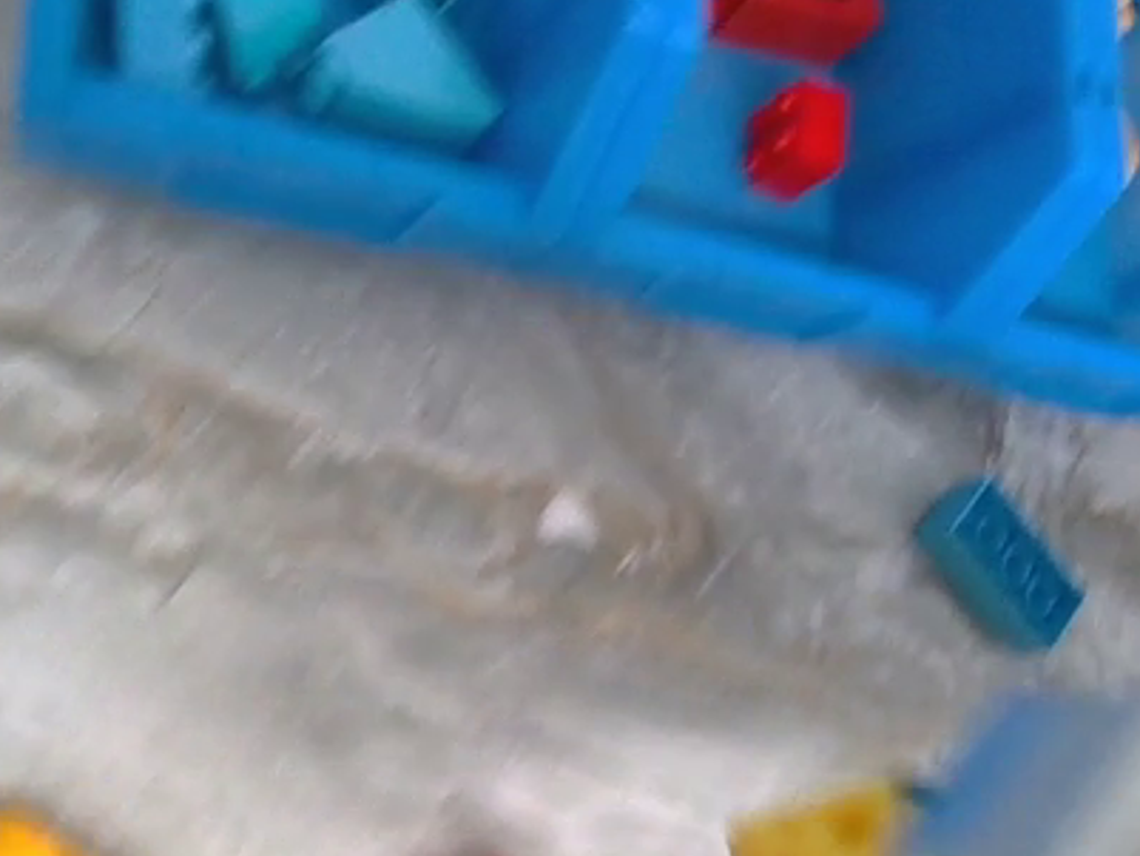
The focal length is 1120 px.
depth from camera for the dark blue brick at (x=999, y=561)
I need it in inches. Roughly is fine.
about 16 in
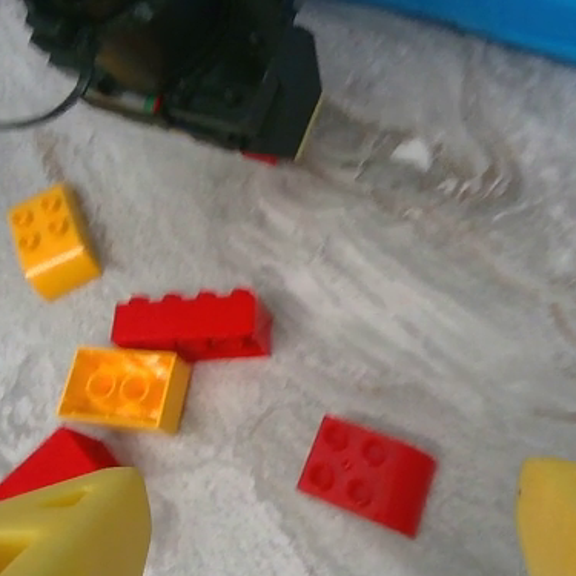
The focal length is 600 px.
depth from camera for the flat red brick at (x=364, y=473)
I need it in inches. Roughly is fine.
about 9 in
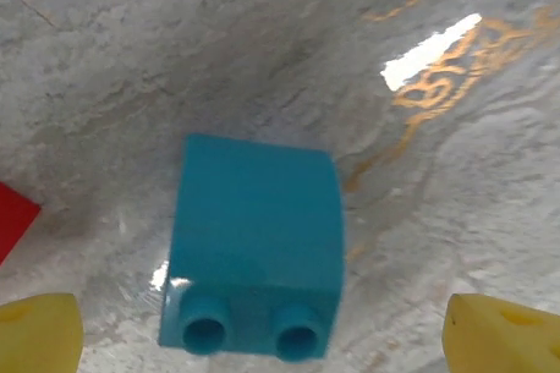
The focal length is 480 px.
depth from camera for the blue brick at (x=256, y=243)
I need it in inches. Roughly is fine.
about 3 in
